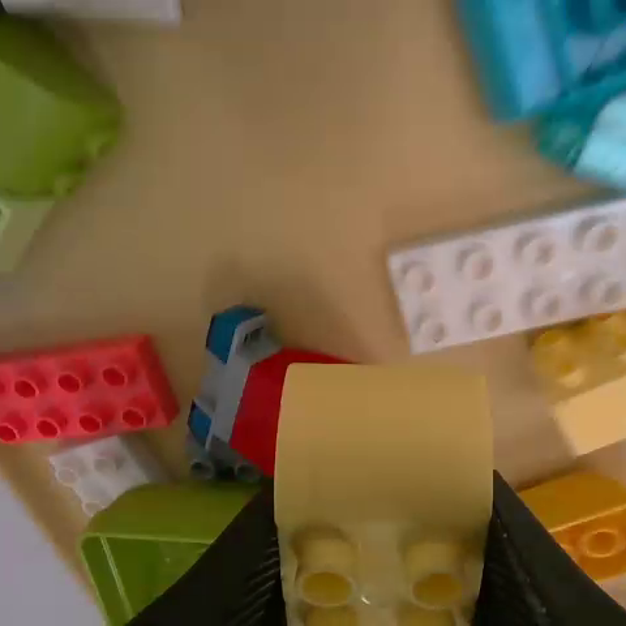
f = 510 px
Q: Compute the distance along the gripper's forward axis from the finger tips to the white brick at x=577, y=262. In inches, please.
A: 2.7 in
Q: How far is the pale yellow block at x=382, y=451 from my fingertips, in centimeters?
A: 2.3 cm
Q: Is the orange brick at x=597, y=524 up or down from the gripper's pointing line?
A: down
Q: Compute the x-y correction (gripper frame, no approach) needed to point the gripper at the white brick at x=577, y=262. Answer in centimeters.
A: right 5.6 cm, up 2.3 cm
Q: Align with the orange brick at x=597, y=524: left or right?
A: right
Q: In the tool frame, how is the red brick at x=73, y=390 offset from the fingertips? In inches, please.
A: left 4.1 in, down 1.0 in, forward 2.9 in
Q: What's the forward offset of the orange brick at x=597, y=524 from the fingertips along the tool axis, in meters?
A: 0.054 m
